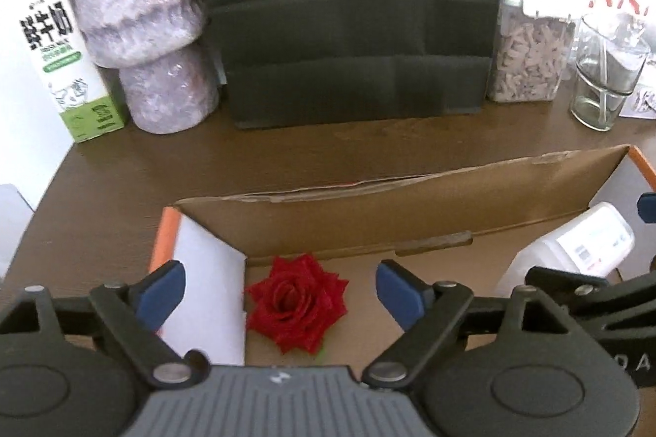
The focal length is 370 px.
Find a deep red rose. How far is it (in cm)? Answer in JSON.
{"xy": [299, 299], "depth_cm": 19.4}
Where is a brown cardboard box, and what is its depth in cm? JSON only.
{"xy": [460, 226], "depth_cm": 22.9}
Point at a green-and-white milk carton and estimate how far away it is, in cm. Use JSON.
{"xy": [86, 93], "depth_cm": 36.7}
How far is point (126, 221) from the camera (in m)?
0.304
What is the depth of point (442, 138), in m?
0.320
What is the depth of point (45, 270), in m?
0.275
